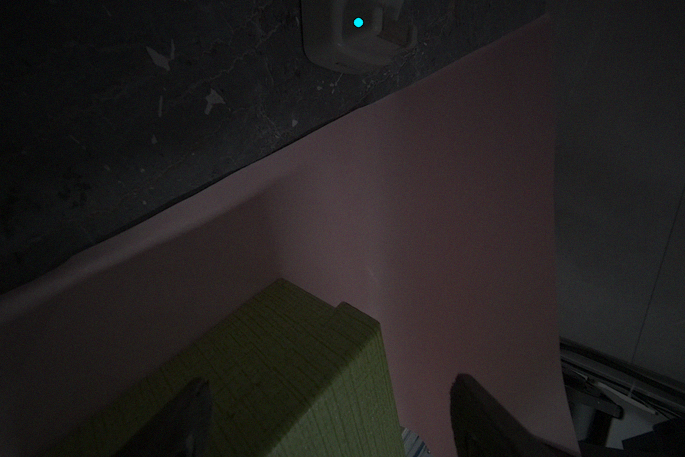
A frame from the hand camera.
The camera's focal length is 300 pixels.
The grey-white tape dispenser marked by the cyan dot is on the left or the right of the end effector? right
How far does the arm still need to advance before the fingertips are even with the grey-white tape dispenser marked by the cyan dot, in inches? 4.2
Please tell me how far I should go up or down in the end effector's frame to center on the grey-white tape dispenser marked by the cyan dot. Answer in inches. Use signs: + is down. -4.1
